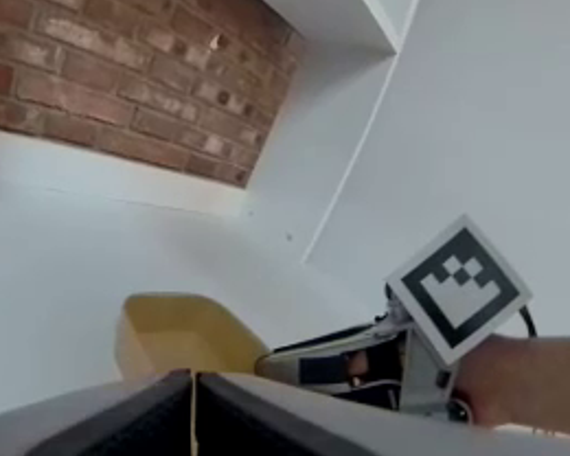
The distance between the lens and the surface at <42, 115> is 47.5 cm.
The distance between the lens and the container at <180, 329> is 30.7 cm.
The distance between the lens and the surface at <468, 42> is 88.3 cm.
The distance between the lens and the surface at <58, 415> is 5.9 cm.
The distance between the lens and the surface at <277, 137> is 85.4 cm.
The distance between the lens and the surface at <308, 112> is 81.1 cm.
